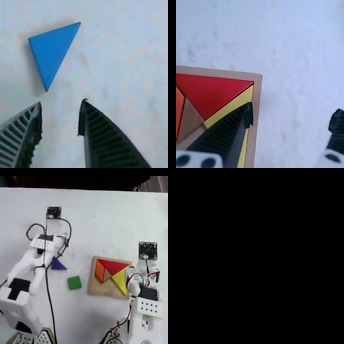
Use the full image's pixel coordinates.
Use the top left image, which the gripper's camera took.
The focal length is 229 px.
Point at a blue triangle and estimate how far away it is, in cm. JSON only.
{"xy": [52, 52], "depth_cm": 13.3}
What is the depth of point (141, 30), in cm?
14.6
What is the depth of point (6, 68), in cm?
13.8
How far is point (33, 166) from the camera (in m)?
0.138
